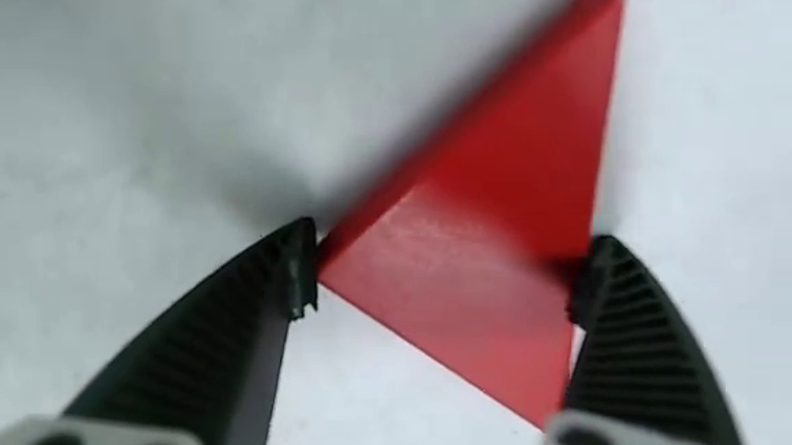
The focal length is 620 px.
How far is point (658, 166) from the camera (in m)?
0.12
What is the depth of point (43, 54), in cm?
10.9
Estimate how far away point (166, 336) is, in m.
0.09
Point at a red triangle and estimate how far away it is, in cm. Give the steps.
Location: (453, 247)
Edge pixels: (423, 350), (613, 68)
Size in pixels = √((613 - 423)² + (350 - 68)²) = 340 px
Actual size ≈ 6.9 cm
Depth = focal length × actual size / size in pixels = 620 × 6.9 / 340 = 12.6 cm
